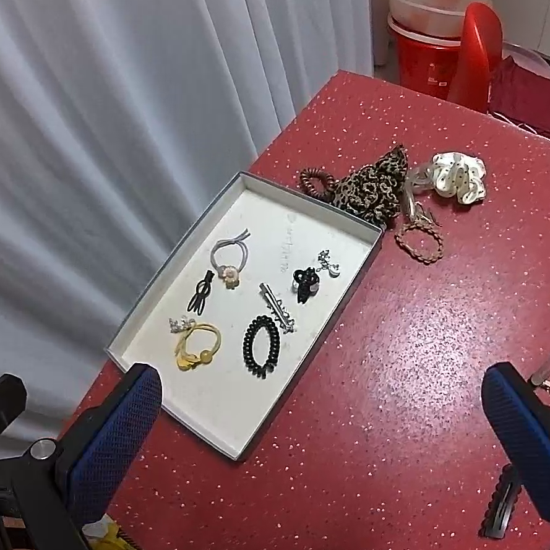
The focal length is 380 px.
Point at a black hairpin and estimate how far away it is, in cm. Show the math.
Position in the image: (198, 301)
Edges: (194, 311), (209, 270)
Size in pixels = √((209 - 194)² + (311 - 270)²) = 44 px
Physical size ≈ 5.3 cm
Distance from the camera = focal length × physical size / size in pixels = 380 × 5.3 / 44 = 45.8 cm
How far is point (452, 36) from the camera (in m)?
1.039
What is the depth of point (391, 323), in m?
0.403
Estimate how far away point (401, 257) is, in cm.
44.0
